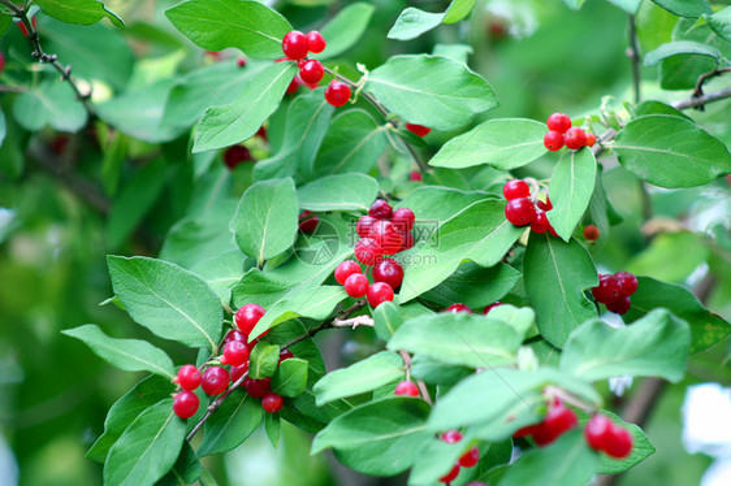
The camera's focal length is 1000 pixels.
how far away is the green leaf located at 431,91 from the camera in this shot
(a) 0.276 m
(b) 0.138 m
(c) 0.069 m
(a) 0.276 m

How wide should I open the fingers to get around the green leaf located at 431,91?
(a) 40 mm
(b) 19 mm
(b) 19 mm

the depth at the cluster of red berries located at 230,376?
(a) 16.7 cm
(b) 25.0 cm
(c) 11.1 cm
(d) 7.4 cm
(b) 25.0 cm

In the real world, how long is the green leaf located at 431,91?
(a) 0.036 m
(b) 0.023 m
(a) 0.036 m

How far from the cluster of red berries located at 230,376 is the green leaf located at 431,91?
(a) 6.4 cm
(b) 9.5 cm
(b) 9.5 cm

